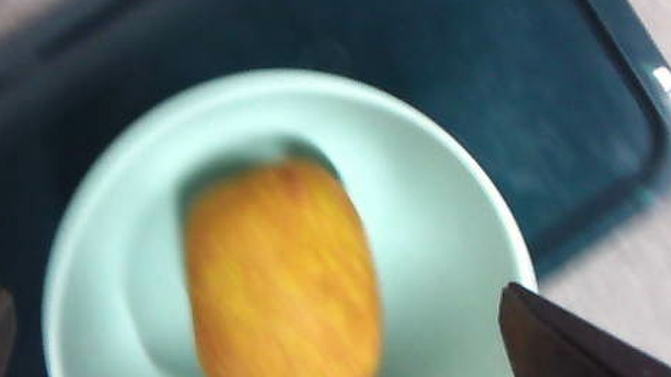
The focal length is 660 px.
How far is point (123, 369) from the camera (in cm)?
19.1
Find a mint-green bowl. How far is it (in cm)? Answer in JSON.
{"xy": [444, 199], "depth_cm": 18.4}
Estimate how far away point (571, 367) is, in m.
0.097
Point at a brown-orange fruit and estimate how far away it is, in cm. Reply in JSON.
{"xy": [283, 292], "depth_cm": 18.1}
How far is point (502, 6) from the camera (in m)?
0.232
